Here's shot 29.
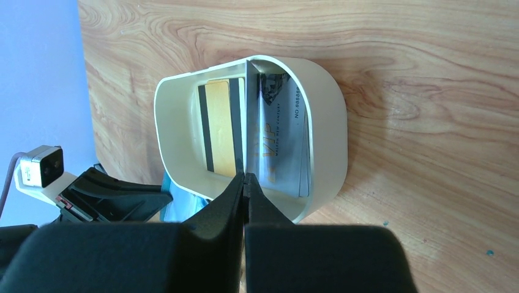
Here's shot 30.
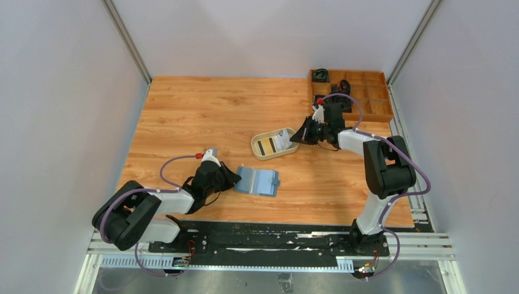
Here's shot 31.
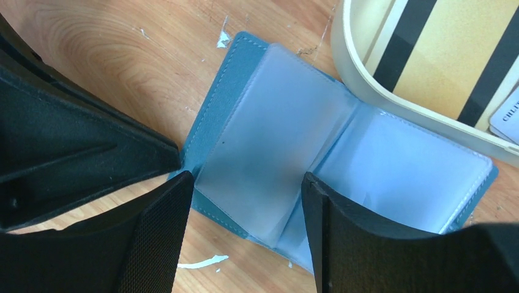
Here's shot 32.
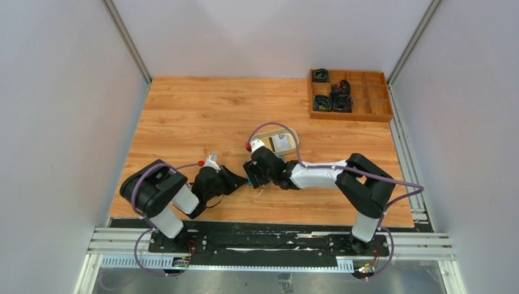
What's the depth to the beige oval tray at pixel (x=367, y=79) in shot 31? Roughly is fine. Close to 10 cm.
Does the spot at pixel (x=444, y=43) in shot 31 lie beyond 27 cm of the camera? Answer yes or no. no
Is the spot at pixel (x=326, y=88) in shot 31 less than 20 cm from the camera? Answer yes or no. yes
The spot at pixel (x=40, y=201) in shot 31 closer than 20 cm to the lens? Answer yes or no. yes
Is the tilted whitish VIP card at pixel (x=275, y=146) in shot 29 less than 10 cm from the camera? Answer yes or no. no
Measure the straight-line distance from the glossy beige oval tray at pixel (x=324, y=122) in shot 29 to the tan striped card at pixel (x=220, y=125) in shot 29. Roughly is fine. They're about 13 cm apart.
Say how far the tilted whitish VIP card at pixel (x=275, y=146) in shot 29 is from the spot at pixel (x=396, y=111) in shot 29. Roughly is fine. About 8 cm.
